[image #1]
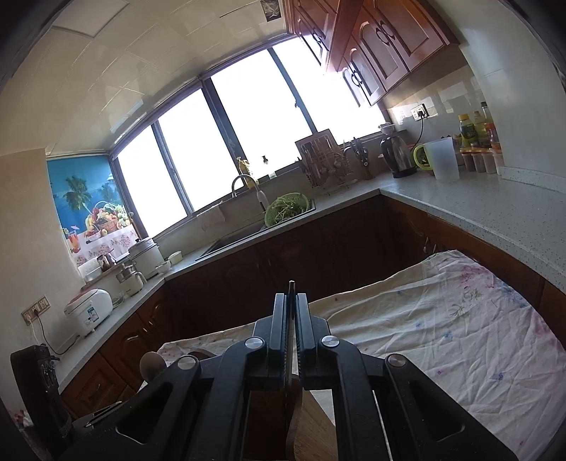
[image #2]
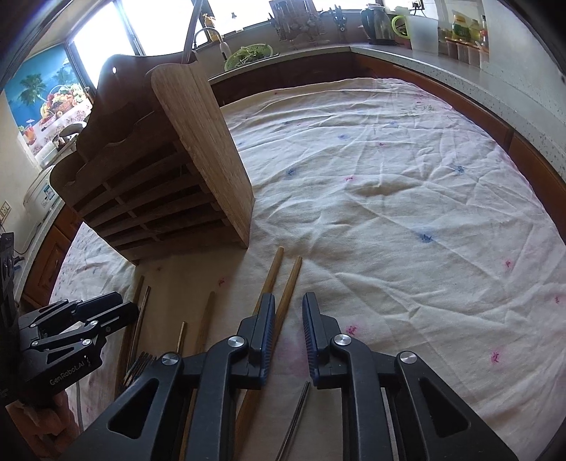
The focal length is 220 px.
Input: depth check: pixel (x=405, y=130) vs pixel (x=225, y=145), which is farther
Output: Pixel (x=405, y=130) is further away.
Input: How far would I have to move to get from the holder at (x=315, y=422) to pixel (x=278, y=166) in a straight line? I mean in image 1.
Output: Straight line: 1750 mm.
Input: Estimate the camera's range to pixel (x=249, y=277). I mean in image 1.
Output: About 1224 mm.
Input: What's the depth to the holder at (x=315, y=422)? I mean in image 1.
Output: I'd say 130 mm.
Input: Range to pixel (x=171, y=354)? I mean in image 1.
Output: Somewhere near 468 mm.
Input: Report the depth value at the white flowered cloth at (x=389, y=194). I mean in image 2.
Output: The depth is 158 mm.
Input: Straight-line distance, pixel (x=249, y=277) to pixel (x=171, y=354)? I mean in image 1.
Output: Looks like 769 mm.
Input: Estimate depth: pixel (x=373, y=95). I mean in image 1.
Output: Roughly 1031 mm.
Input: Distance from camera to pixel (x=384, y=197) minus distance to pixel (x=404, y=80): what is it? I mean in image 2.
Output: Looks like -249 mm.
